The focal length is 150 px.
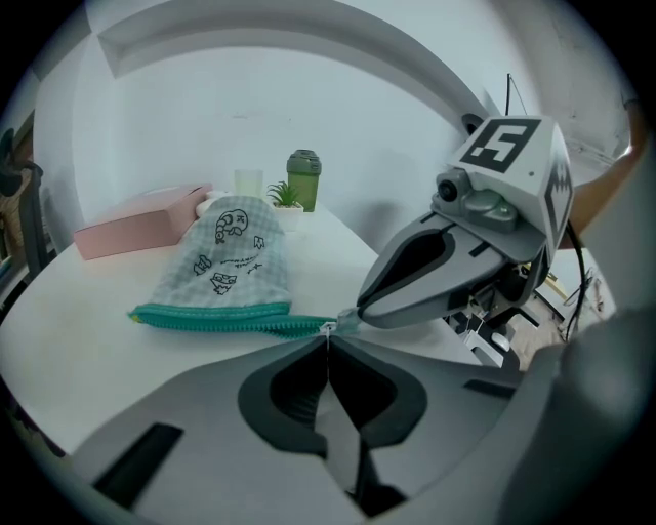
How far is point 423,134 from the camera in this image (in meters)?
0.562

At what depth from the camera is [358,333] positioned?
13.3 centimetres

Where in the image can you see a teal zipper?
(237, 321)

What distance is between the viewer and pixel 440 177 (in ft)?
0.312

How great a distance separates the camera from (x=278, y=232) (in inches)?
8.35

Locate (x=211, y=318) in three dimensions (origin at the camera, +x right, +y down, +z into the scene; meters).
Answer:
(-0.080, 0.040, 0.089)

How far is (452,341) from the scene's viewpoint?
0.403ft

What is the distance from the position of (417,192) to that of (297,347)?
0.943m

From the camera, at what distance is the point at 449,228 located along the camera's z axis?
10.3 centimetres

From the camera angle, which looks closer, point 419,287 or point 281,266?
point 419,287

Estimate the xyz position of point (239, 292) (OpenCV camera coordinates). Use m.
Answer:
(-0.070, 0.026, 0.113)

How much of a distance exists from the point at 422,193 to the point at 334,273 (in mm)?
873

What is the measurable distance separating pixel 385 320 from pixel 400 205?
32.45 inches

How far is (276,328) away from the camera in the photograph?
10.5 centimetres

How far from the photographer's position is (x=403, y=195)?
0.732 meters

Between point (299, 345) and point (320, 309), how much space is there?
2.16 inches

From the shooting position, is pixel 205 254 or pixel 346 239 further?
pixel 346 239

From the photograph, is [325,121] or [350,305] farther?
[325,121]
